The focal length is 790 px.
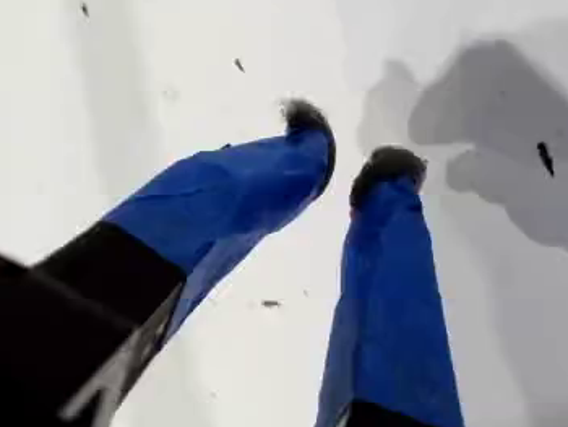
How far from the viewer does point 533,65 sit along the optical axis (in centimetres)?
14.2

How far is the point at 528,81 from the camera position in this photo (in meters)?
0.143

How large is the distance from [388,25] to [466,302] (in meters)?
0.060

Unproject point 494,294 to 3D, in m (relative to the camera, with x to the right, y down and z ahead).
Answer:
(0.044, 0.017, 0.161)

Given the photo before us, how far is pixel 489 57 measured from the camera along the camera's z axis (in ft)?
0.485

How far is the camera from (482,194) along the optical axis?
0.157m

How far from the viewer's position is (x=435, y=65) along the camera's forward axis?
157 millimetres

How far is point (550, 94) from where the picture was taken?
0.141 metres

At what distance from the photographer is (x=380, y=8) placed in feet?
0.538

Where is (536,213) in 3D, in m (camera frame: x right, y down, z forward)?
(0.048, 0.000, 0.149)

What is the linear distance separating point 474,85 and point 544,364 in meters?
0.058

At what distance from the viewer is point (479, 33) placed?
0.486ft

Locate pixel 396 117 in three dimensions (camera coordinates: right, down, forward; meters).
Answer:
(0.024, -0.020, 0.168)

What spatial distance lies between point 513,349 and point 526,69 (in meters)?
0.058

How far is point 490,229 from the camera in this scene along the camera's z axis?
158mm
